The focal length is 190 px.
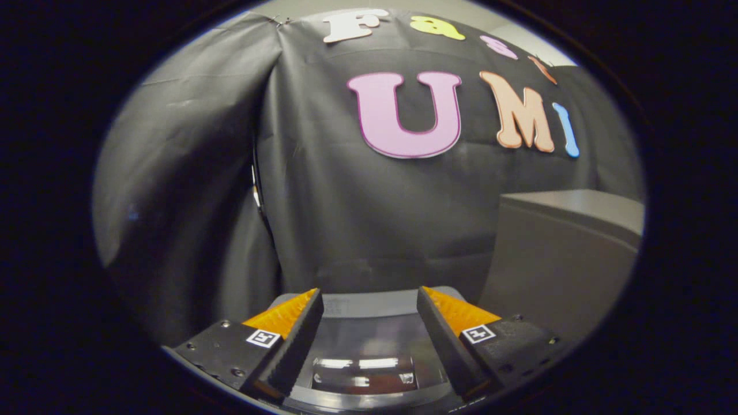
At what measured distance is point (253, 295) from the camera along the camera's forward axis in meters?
0.348

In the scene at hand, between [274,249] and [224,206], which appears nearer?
[224,206]

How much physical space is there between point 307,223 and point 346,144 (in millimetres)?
219

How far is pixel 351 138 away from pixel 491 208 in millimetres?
384

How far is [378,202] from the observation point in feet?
1.335

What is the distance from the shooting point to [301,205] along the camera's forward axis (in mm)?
402

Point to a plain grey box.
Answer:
[562,259]

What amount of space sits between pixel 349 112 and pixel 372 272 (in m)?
0.434

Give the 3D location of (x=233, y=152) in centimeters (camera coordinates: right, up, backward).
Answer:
(-31.2, 16.0, -31.2)

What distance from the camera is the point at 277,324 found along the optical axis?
7.7cm

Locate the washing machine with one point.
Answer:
(369, 304)

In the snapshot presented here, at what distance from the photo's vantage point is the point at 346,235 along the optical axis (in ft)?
1.383

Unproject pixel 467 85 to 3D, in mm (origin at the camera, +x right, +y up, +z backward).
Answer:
(238, 379, -324)

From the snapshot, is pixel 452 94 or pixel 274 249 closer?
pixel 452 94

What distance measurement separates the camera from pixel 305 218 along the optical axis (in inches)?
16.11

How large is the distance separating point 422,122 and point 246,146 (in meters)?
0.412

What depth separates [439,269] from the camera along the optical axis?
44.0 centimetres

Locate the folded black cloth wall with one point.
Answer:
(190, 190)

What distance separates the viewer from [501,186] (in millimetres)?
394
